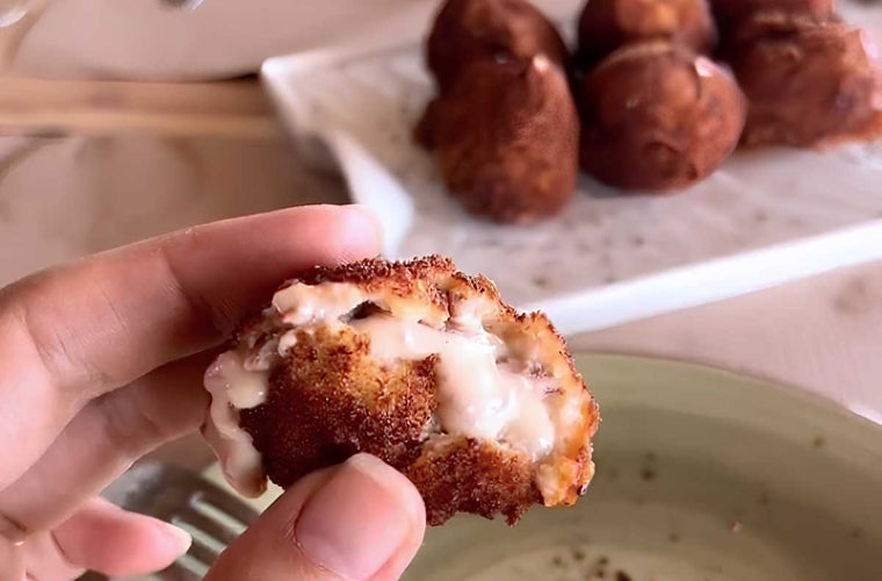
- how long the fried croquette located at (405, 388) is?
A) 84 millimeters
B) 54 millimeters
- B) 54 millimeters
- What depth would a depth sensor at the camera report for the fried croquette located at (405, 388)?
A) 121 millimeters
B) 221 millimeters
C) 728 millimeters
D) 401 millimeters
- B) 221 millimeters
